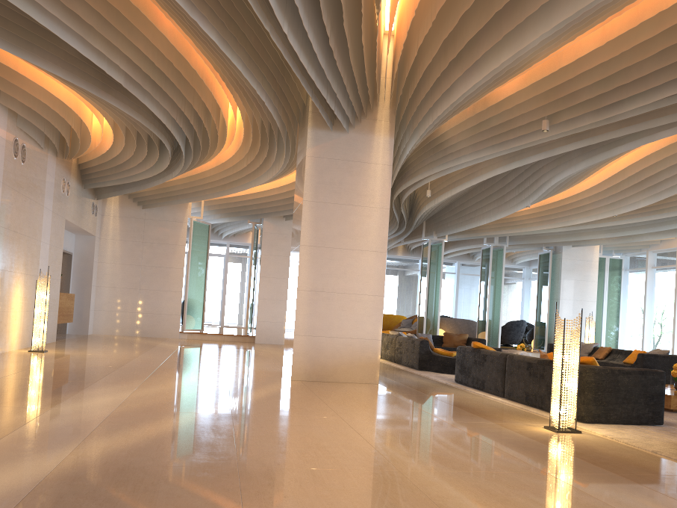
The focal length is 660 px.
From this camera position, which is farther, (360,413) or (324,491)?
(360,413)

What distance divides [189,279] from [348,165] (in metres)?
10.4

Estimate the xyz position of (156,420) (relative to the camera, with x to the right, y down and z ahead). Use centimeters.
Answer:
(-147, 134, 531)

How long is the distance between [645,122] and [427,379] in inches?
192

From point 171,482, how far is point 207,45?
5.29 m

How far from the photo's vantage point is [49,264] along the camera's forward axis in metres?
13.2

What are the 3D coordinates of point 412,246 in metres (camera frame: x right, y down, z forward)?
(2.70, -0.28, 24.13)

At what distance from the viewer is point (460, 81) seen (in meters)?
7.61

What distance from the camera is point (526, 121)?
894 centimetres

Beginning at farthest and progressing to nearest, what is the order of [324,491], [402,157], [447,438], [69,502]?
[402,157] → [447,438] → [324,491] → [69,502]

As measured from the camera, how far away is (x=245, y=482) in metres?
3.53

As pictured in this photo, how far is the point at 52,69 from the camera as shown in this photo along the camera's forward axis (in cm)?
784

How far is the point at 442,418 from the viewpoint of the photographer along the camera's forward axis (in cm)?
634

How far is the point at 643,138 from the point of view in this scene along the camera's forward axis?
8979mm

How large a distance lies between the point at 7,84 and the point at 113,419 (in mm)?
6402

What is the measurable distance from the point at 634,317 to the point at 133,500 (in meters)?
20.4

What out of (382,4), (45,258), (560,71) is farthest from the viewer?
(45,258)

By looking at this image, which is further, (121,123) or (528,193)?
(528,193)

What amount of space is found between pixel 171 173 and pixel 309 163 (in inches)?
211

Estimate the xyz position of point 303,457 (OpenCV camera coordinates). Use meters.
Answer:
(-0.23, 1.32, 4.25)

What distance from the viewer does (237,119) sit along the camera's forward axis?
1298 cm

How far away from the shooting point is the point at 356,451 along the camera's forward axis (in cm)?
453

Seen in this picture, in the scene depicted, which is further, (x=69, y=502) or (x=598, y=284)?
(x=598, y=284)
